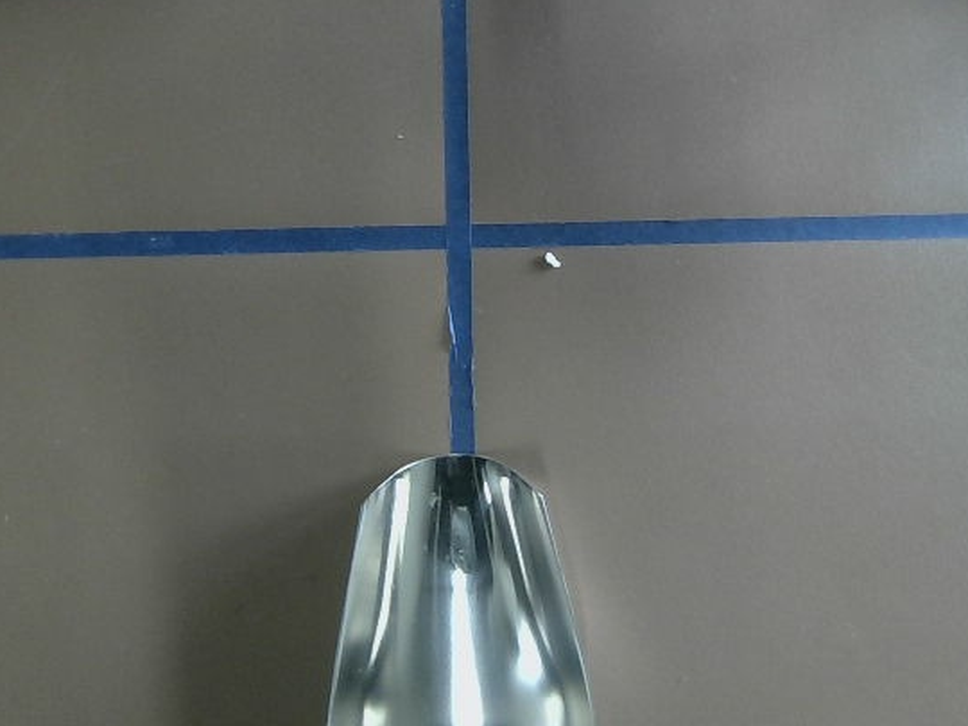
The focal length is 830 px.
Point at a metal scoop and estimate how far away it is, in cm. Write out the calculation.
Location: (458, 648)
Edge pixels: (345, 605), (569, 605)
Span in the image = 569 − 345 = 224 px
Physical span ≈ 8.5 cm
Depth = focal length × physical span / span in the image = 830 × 8.5 / 224 = 31.5 cm
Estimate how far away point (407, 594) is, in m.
0.314
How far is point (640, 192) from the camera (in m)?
0.340
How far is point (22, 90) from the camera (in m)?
0.332
